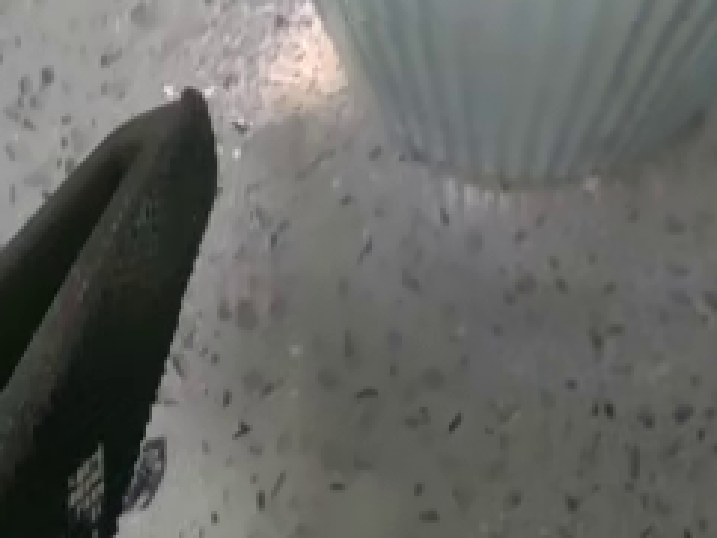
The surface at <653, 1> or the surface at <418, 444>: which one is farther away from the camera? The surface at <418, 444>.
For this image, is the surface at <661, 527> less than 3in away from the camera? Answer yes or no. No.
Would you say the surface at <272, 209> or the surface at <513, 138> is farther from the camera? The surface at <272, 209>.
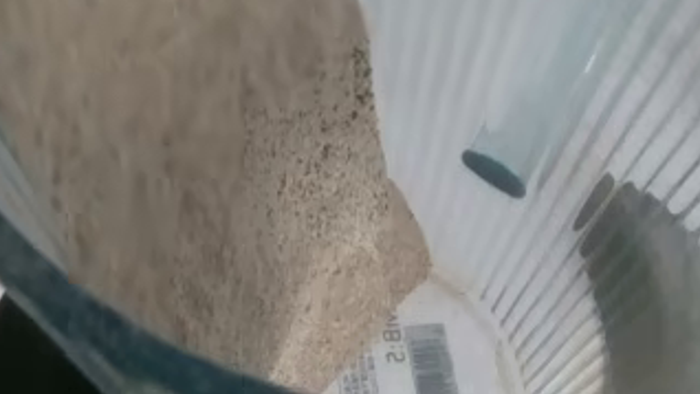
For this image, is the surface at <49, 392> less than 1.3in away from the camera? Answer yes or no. No.
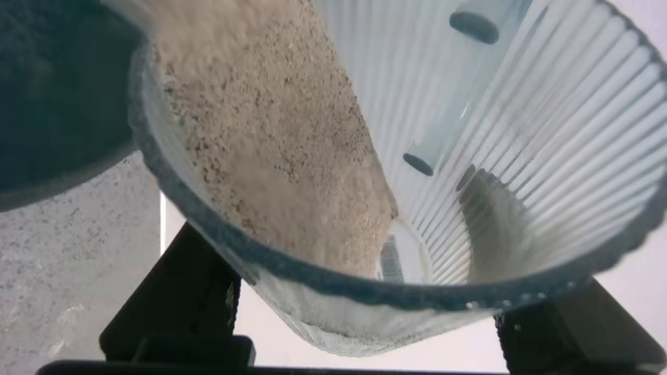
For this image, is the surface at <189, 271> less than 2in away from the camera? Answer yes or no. No.
